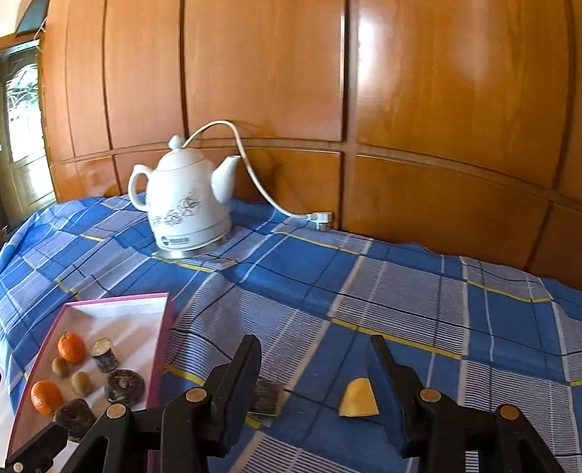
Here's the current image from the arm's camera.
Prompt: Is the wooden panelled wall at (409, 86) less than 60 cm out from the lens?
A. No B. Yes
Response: B

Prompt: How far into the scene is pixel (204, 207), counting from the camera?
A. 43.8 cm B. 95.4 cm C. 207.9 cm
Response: A

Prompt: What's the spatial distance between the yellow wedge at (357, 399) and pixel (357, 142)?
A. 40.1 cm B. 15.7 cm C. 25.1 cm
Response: A

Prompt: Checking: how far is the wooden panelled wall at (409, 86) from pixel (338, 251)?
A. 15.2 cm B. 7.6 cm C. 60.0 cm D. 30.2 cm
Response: D

